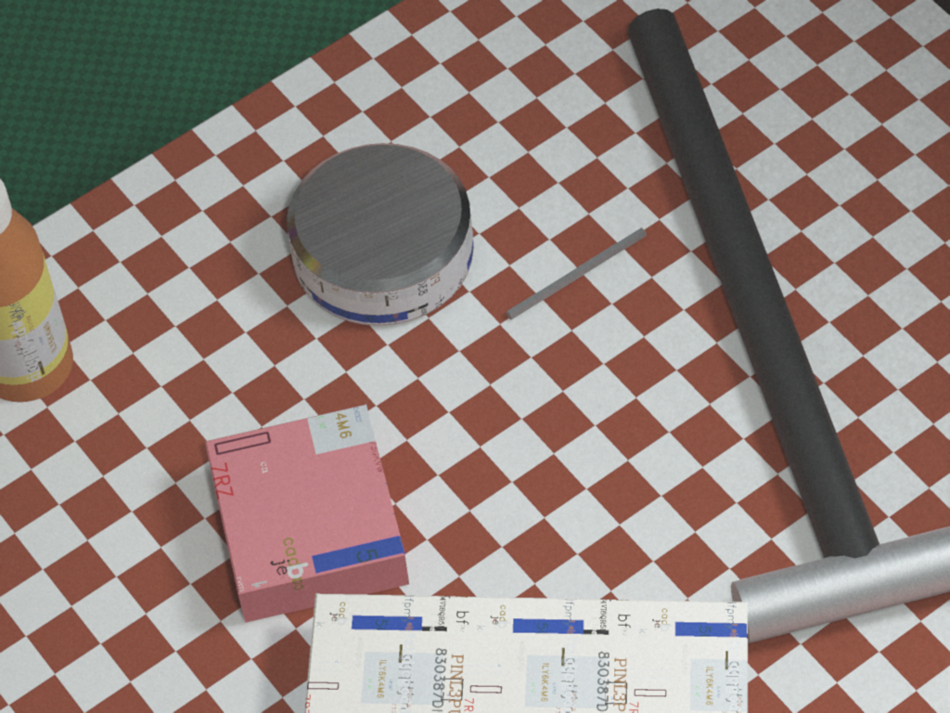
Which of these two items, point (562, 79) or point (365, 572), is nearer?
point (365, 572)

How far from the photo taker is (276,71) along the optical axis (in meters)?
2.591

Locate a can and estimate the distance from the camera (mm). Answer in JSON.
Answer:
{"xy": [380, 234], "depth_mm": 1334}

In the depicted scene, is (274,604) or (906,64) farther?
(906,64)

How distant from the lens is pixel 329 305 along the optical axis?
1343 mm

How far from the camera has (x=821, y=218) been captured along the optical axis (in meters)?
1.368

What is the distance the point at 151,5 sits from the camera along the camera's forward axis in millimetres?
2642

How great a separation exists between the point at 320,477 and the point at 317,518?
21 millimetres

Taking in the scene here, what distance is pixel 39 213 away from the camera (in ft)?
8.263

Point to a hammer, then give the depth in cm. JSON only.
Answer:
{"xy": [781, 379], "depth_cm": 129.1}

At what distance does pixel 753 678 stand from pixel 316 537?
19.6cm

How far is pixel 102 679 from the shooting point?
1255 mm

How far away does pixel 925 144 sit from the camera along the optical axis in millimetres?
1389

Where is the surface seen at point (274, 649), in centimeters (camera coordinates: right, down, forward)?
(-8.7, 12.6, 125.8)

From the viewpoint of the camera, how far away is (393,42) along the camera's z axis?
144.1 cm

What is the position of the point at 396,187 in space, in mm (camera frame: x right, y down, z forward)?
(-36, -78, 1348)

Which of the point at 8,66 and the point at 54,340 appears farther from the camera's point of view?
the point at 8,66

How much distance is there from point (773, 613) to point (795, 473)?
0.074 metres

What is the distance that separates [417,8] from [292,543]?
0.325 m
